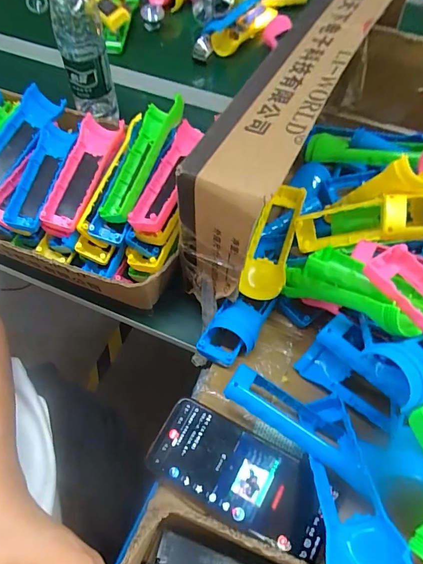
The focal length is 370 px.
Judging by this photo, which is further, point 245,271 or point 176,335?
point 176,335

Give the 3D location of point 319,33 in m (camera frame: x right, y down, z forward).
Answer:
(0.098, -0.230, 0.396)

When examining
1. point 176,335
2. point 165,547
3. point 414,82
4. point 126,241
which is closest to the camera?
point 165,547

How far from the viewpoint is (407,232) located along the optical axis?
14.31 inches

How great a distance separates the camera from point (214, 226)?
0.337 metres

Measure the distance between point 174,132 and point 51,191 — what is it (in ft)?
0.527

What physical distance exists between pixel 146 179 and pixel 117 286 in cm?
12.2

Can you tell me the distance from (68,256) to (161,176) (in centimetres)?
14.6

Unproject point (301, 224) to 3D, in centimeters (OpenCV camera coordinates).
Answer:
(9.5, -5.9, 42.9)

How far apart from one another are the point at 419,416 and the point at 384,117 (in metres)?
0.470

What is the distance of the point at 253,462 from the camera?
321mm

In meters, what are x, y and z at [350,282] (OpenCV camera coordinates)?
(0.117, 0.003, 0.333)

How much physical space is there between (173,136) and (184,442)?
1.133 feet

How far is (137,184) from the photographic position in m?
0.412

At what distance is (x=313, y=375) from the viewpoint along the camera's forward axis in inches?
15.40

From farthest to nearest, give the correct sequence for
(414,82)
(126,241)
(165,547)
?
(414,82) → (126,241) → (165,547)

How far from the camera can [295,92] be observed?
14.01 inches

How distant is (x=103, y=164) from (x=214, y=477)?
1.195ft

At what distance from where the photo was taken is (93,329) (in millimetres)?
1302

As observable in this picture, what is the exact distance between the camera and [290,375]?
15.43 inches

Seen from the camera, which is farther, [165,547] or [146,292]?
[146,292]

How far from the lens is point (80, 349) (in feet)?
4.266

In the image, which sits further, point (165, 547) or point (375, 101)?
point (375, 101)
